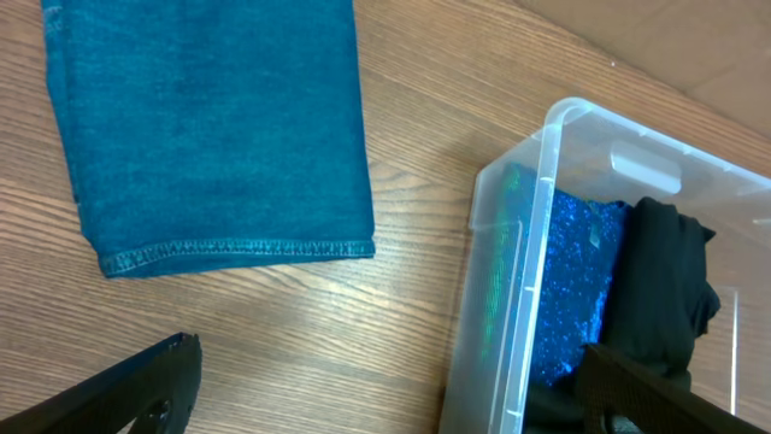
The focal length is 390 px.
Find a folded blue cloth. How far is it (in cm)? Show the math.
Position in the image: (206, 121)
Edge pixels: (63, 141), (362, 115)
Size in pixels = √((362 − 63)² + (141 − 115)²) = 300 px
Actual size ≈ 21.9 cm
Distance from the camera = focal length × actual size ÷ size in pixels = 390 × 21.9 ÷ 300 = 28.5 cm
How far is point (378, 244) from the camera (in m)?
0.377
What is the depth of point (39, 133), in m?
0.304
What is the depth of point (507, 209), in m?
0.337
